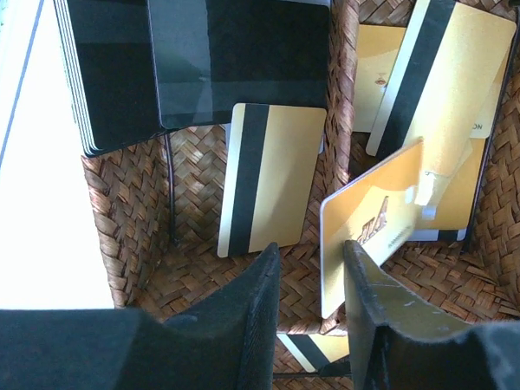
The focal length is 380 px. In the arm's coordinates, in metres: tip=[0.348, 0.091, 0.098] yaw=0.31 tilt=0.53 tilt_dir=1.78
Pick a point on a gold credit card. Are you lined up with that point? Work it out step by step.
Gold credit card: pixel (270, 164)
Where the gripper would land: (313, 249)
Gap right in the picture ~ -0.020 m
Gap up in the picture ~ 0.021 m
Picture right, in the arm's axes = (cos(yaw), sin(yaw)) = (cos(0.31), sin(0.31)) = (0.952, 0.305)
Picture up, in the arm's axes = (-sin(yaw), cos(yaw)) = (-0.305, 0.952)
Move = gap right * picture right + gap up * picture up = -0.020 * (0.952, 0.305) + 0.021 * (-0.305, 0.952) = (-0.025, 0.014) m
New position = tip + move = (0.348, 0.091) + (-0.025, 0.014) = (0.323, 0.105) m
Distance to move = sqrt((-0.025)**2 + 0.014**2) = 0.029 m
Lined up (within 0.02 m)? 0.029 >= 0.02, so no
